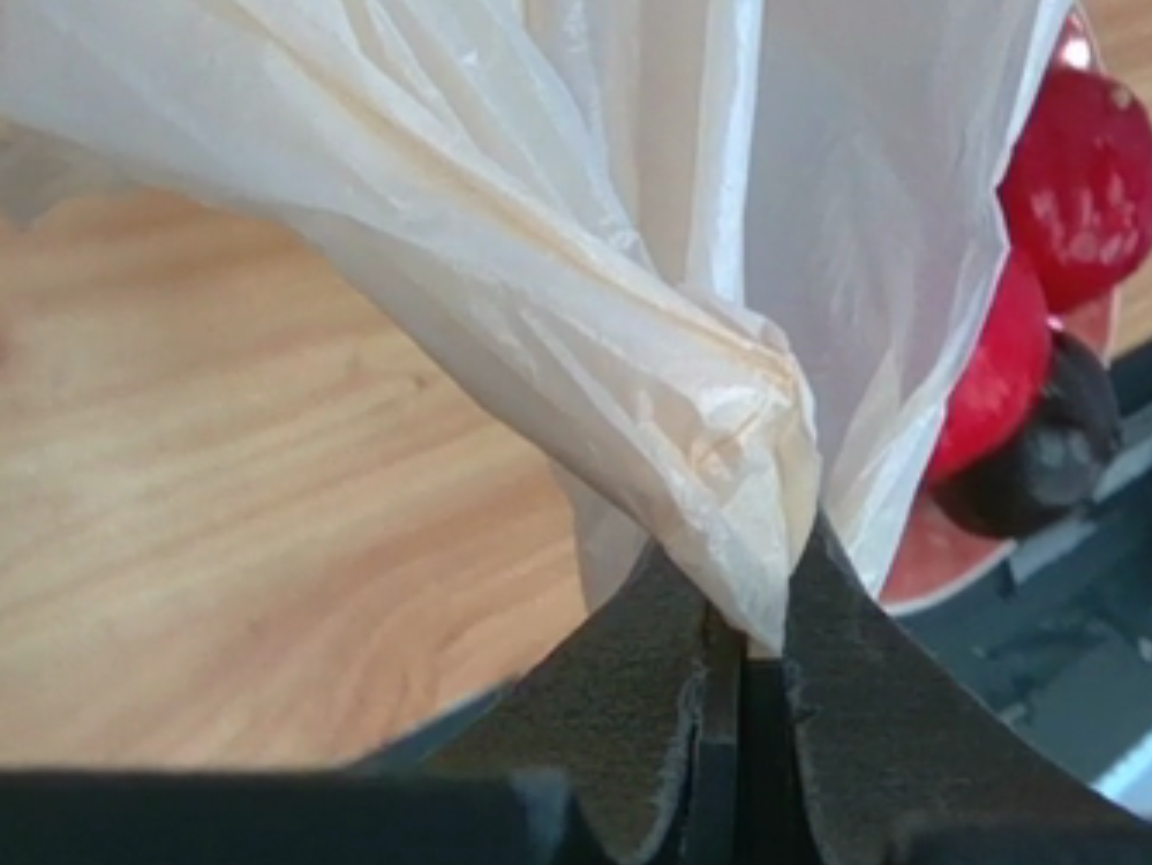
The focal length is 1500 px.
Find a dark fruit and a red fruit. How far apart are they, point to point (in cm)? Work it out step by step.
Dark fruit: pixel (1025, 486), depth ≈ 42.3 cm
Red fruit: pixel (1077, 188), depth ≈ 41.3 cm
Difference across the image ≈ 8.4 cm
Depth difference = 42.3 - 41.3 = 1.0 cm
Distance = sqrt(difference across the image^2 + depth difference^2) = sqrt(8.4^2 + 1.0^2) = 8.5 cm
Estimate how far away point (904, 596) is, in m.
0.445
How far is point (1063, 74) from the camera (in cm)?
42.9
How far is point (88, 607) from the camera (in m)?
0.296
